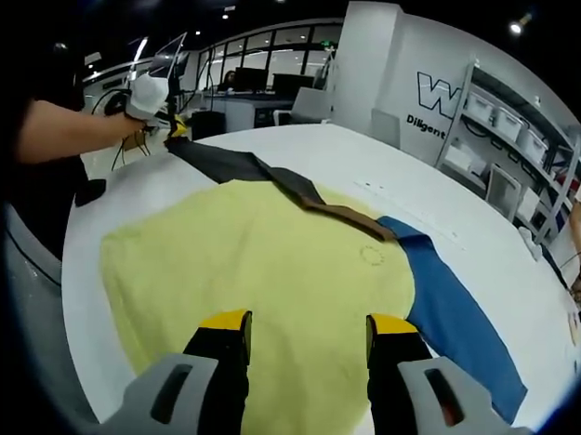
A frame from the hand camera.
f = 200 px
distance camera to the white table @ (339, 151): 22.7 inches.
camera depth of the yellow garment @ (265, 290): 7.0 inches.
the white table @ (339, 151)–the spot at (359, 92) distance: 78.0 inches.
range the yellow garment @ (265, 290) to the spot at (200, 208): 6.2 inches.
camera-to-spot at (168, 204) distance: 10.5 inches.
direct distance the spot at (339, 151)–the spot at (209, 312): 22.2 inches.
